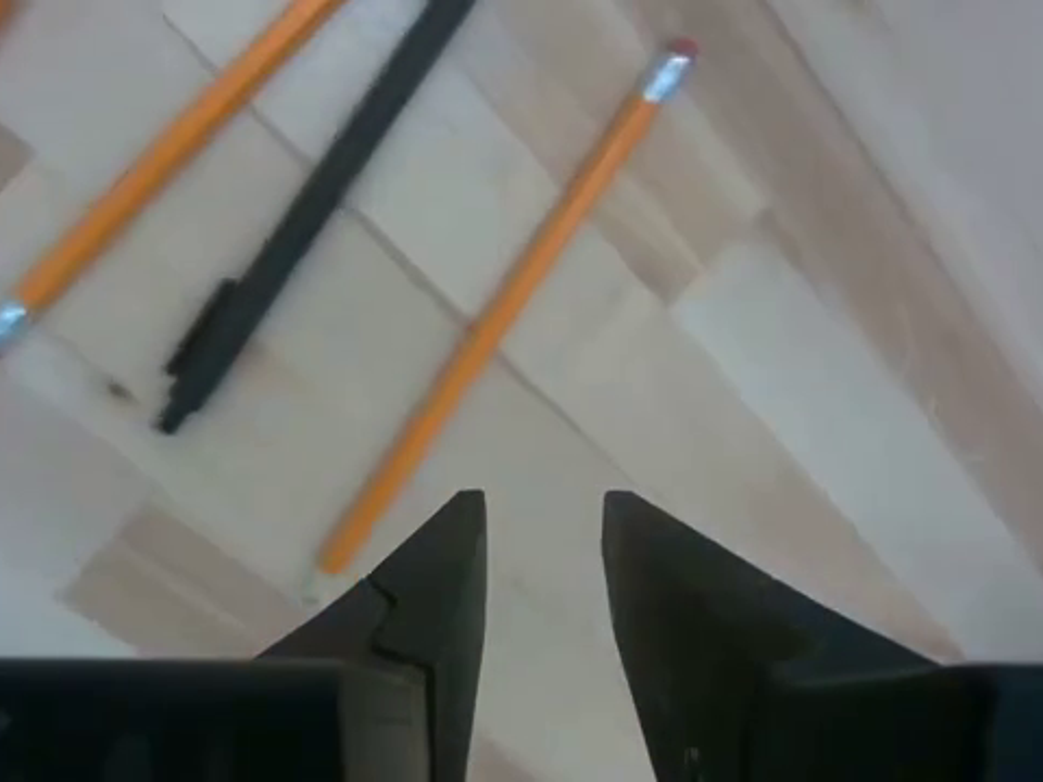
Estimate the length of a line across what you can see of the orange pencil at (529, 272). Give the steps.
Real span ≈ 18.1 cm
Opposite edges: (323, 574), (687, 41)
Span in pixels = √((687 − 323)² + (574 − 41)²) = 645 px
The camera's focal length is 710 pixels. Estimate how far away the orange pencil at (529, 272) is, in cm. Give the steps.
Distance from the camera = focal length × real span ÷ span in pixels = 710 × 18.1 ÷ 645 = 19.9 cm
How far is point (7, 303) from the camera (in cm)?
17.0
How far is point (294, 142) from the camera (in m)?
0.178
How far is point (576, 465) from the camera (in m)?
0.217
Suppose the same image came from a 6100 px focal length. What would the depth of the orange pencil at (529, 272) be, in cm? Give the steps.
Distance from the camera = focal length × real span ÷ span in pixels = 6100 × 18.1 ÷ 645 = 171.2 cm
